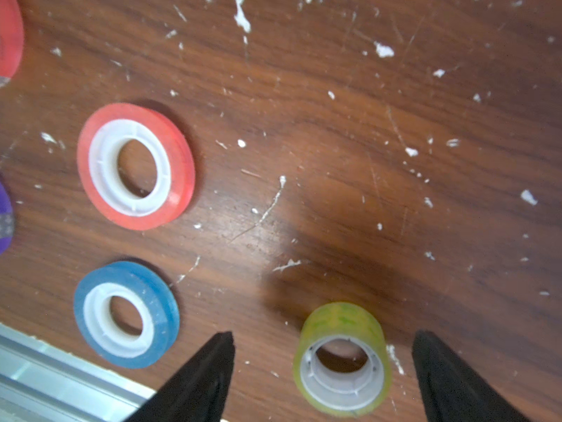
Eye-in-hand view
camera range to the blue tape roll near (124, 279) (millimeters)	120
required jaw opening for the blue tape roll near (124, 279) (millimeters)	55
